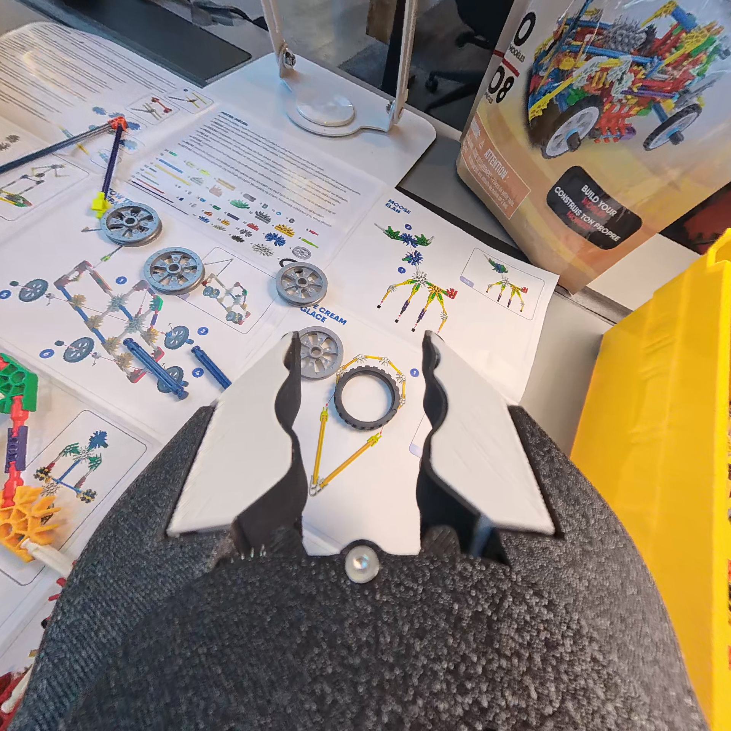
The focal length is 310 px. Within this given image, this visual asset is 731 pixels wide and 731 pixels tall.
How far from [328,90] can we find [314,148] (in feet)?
0.34

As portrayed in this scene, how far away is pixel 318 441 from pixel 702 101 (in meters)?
0.30

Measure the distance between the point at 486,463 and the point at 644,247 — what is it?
1.366 ft

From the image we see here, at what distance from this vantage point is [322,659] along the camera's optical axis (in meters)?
0.04

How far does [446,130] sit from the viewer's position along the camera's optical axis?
0.37 metres

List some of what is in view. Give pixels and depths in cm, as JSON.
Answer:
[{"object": "paper instruction sheet", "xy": [455, 256], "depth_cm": 28.1}, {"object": "partial build", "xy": [16, 435], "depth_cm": 15.7}, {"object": "white stand", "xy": [336, 110], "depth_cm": 32.8}, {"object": "toy box", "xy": [593, 138], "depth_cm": 22.5}, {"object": "black tyre", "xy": [366, 397], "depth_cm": 21.1}, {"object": "bin wall", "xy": [672, 435], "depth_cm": 14.6}]

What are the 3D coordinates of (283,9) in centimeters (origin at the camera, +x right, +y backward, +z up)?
(-50.5, -188.8, 219.2)

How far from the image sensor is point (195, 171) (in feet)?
0.89

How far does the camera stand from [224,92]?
32.2cm

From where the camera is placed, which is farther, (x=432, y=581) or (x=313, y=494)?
(x=313, y=494)

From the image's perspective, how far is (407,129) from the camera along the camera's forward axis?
13.83 inches

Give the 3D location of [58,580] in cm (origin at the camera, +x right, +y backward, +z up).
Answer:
(-14.6, -14.6, -10.2)

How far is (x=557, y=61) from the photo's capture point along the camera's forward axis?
0.781 feet

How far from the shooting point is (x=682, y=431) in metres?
0.14

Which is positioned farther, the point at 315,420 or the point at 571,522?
the point at 315,420

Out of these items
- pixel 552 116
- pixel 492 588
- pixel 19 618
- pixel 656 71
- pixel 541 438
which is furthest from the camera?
pixel 552 116

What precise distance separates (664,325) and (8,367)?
0.39 metres

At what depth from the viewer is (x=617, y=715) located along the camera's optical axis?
38 mm
